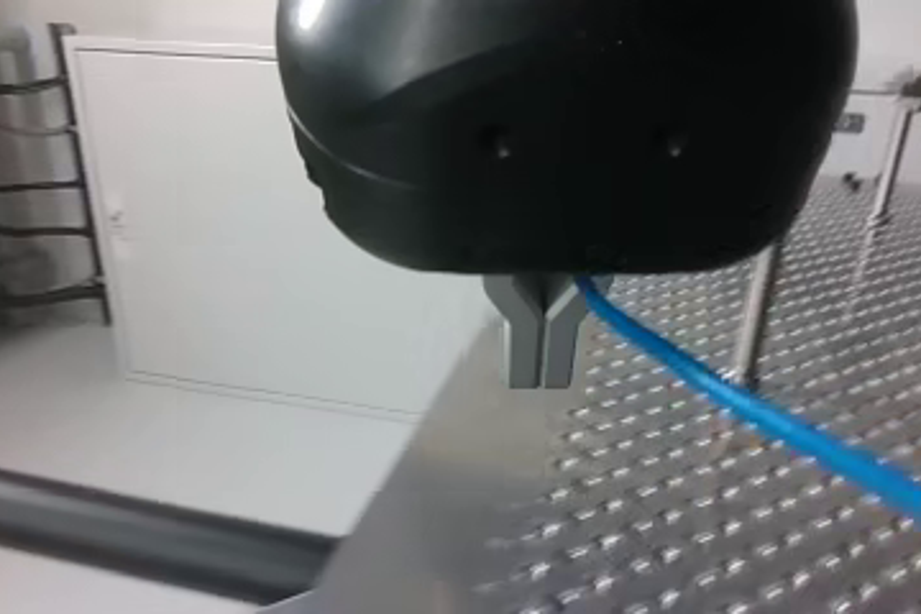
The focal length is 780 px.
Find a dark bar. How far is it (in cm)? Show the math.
Location: (236, 558)
Opposite edges: (118, 572), (133, 499)
Span in the image = √((133 − 118)² + (572 − 499)²) = 75 px
Physical span ≈ 2.7 cm
Depth = focal length × physical span ÷ span in the image = 780 × 2.7 ÷ 75 = 28.1 cm
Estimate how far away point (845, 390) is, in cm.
36.8
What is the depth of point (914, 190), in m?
0.72
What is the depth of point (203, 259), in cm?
153.2
